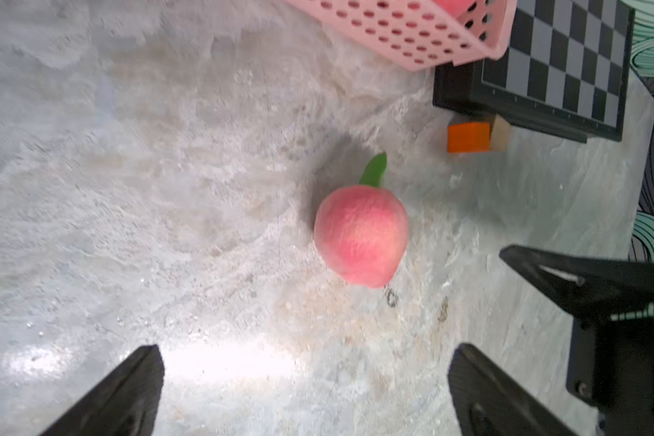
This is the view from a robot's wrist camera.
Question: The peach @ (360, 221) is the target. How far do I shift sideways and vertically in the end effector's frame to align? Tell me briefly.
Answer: The gripper should go 1.7 inches right and 1.3 inches down.

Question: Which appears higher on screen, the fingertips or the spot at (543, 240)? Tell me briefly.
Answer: In the image, the spot at (543, 240) appears higher than the fingertips.

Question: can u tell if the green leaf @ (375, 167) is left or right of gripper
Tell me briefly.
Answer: It's right for the green leaf @ (375, 167).

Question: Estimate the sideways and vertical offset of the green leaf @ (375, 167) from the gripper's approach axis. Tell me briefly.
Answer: The gripper should go 2.8 inches right and 1.0 inches down.

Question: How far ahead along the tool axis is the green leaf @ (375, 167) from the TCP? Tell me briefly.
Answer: Approximately 8.0 inches.

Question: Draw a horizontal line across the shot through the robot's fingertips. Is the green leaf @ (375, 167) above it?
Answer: Yes.

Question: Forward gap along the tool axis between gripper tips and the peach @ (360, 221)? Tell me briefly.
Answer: 5.0 inches along the approach axis.

